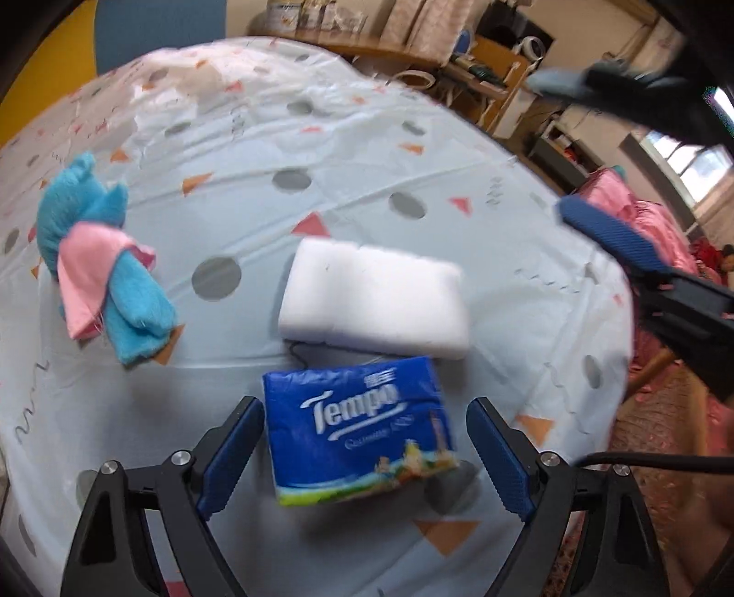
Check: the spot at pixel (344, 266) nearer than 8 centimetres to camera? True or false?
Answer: False.
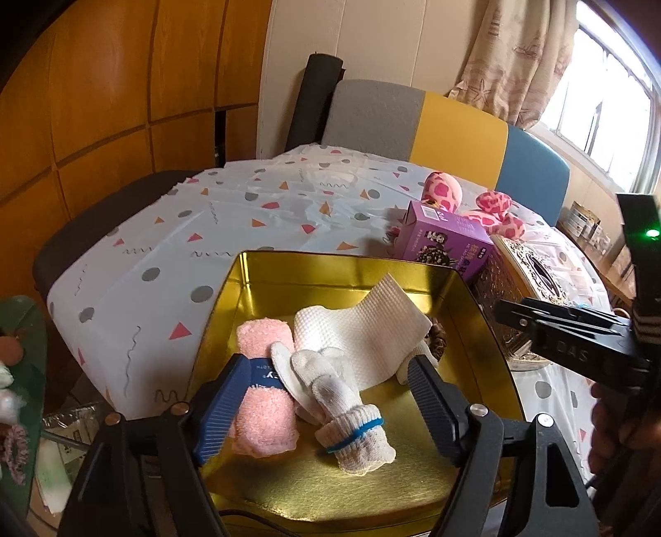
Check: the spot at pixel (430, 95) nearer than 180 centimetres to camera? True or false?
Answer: True.
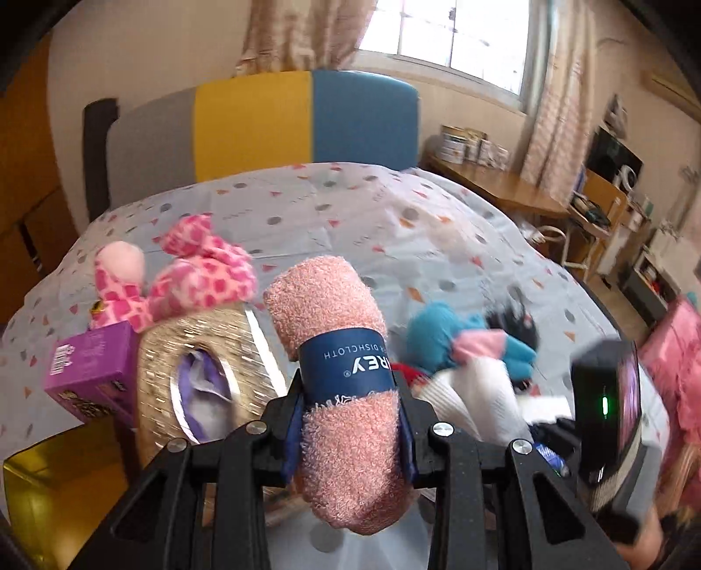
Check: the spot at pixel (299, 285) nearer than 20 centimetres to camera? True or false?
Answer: True.
